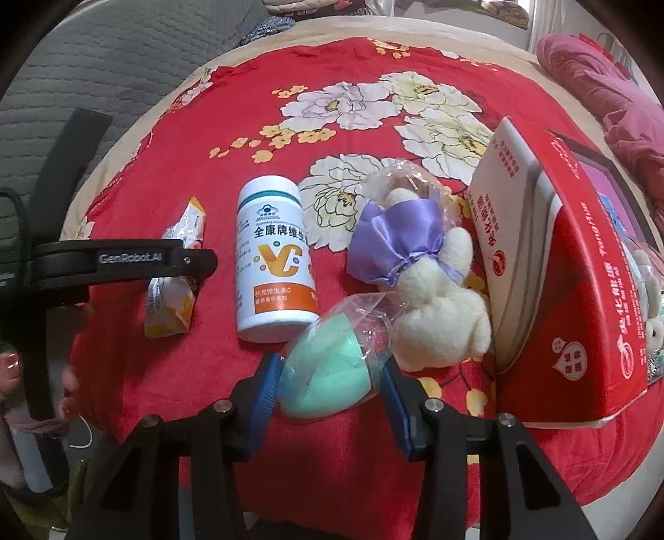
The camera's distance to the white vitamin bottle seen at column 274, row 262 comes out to 0.14 m.
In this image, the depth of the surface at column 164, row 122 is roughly 0.36 m.
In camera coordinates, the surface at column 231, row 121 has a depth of 0.29 m.
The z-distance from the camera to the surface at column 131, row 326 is 0.17 m.
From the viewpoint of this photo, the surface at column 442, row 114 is 0.24 m away.
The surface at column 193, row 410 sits 0.14 m from the camera.
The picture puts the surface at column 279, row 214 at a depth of 0.15 m.
